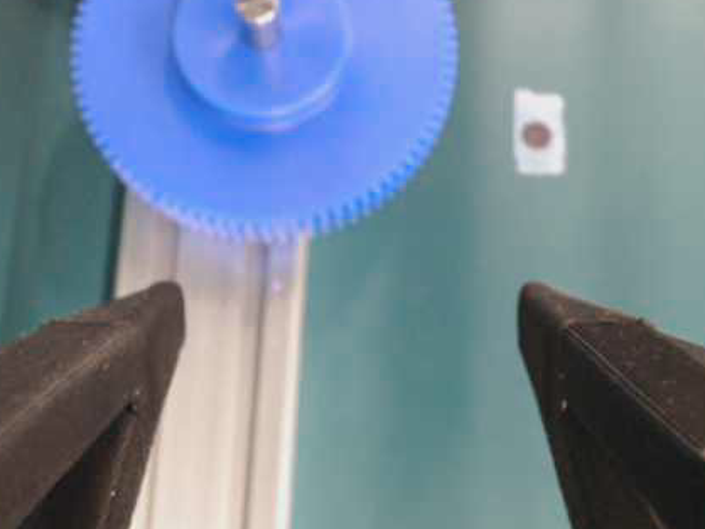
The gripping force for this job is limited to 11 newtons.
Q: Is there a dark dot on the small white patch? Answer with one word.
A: Yes
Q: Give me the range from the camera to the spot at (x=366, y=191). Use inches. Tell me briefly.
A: Maybe 12.8 inches.
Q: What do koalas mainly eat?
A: Eucalyptus leaves
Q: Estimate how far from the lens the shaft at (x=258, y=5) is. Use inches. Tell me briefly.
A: Its depth is about 12.2 inches.
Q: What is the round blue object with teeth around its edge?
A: It is a gear.
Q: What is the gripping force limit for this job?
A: The gripping force limit is 11 newtons.
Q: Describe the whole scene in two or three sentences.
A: A blue toothed wheel with a metal shaft at its centre is at the top left, above a pale grooved metal bar. Two dark gripper fingers reach in from the left and right sides over a green surface. A small white patch with a dark dot is at the upper right.
